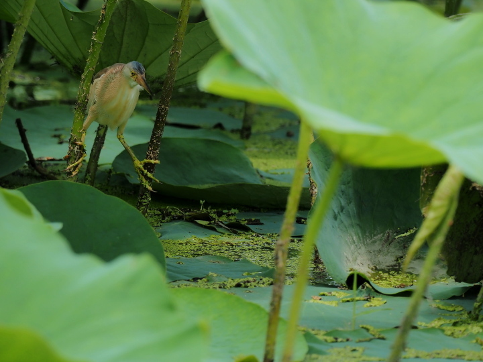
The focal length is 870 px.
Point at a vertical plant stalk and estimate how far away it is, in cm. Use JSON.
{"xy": [95, 155], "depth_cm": 164.4}
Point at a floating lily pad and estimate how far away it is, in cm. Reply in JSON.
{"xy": [344, 309], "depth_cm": 118.7}
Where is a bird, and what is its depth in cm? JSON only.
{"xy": [117, 105], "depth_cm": 153.6}
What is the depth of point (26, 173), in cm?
182.1
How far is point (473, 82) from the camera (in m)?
0.918
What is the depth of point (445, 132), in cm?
89.4
